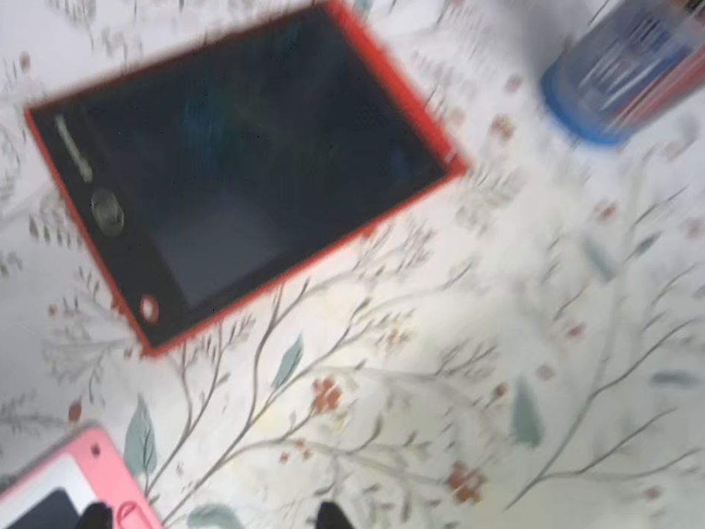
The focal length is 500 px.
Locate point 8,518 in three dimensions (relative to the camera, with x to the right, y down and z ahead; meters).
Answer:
(-0.135, 0.096, 0.176)

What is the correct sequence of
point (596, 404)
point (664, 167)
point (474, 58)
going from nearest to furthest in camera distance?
point (596, 404), point (474, 58), point (664, 167)

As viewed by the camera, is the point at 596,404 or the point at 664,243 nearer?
the point at 596,404

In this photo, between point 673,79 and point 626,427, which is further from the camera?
point 673,79

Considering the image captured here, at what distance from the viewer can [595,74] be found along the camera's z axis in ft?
1.167

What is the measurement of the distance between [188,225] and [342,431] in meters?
0.120

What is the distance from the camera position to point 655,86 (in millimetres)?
352

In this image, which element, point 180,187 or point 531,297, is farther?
point 531,297

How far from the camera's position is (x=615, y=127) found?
377mm

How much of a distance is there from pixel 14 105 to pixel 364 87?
8.22 inches

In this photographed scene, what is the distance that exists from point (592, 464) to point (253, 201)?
210 millimetres

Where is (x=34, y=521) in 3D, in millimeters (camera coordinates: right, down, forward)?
(-125, 97, 178)

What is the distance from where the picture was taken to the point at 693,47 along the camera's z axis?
0.327 m

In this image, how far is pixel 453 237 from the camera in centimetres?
31.7

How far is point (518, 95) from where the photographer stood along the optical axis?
0.382 metres

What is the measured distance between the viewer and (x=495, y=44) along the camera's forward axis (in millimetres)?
393

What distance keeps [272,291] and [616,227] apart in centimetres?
22.9

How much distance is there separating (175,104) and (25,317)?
0.136 metres

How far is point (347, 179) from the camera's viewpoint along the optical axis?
0.299 meters

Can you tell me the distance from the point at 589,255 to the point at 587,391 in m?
0.079

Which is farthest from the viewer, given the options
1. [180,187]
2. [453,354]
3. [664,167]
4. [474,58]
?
[664,167]

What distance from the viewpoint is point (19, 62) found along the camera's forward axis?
9.36 inches

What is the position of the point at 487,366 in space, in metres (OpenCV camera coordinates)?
(0.064, 0.049, 0.296)
